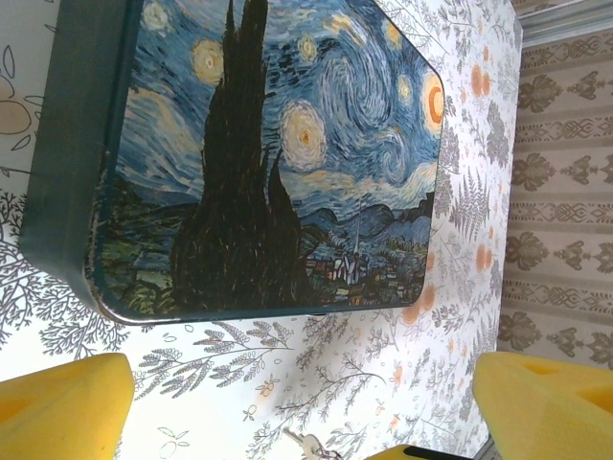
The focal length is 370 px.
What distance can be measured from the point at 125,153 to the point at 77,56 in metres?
0.043

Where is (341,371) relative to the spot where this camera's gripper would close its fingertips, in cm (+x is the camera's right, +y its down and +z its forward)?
(2.2, 7.3, 19.0)

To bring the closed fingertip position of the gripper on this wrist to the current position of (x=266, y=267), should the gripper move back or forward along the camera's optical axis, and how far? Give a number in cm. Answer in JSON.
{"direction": "forward", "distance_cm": 2.3}

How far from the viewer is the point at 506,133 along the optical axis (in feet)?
1.952

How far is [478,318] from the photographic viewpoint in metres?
0.539

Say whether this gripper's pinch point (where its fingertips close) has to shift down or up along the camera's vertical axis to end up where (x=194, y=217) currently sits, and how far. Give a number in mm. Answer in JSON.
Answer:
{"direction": "up", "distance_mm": 38}

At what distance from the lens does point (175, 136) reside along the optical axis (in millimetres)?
92

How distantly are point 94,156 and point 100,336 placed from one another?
10.0cm

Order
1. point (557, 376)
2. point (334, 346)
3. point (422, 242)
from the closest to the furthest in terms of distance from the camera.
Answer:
1. point (557, 376)
2. point (422, 242)
3. point (334, 346)

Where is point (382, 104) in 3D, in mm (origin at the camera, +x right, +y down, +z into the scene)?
(32, -55, 162)

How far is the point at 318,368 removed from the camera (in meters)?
0.262

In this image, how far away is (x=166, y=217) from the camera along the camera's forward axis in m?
0.091

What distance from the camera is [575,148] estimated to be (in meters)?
0.620

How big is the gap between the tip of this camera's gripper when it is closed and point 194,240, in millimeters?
45

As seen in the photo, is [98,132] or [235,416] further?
[235,416]

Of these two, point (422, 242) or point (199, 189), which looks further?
point (422, 242)

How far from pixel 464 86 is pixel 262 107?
1.341 feet

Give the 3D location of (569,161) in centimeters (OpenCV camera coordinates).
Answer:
(43.9, -11.7, 62.4)

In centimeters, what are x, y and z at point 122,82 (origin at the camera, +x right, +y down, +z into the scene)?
(-4.1, -3.2, 8.1)

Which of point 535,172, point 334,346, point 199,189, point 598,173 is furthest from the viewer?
point 535,172

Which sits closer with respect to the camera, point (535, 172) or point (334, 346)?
point (334, 346)

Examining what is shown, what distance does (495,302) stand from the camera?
606mm

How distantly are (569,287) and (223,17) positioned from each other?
2.285ft

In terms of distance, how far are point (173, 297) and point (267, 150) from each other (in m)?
0.051

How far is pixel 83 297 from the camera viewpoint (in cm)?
8.4

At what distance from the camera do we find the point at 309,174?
13.0 centimetres

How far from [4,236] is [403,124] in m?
0.166
